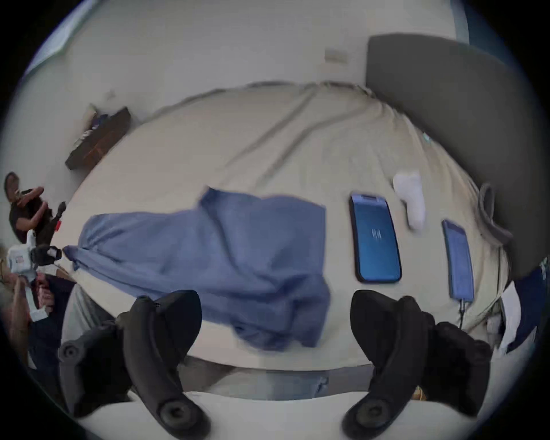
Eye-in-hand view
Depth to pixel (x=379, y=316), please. 6.0 cm or so.
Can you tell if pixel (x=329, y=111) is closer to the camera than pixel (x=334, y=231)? No.
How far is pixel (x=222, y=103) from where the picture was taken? It's roughly 71.2 cm from the lens.
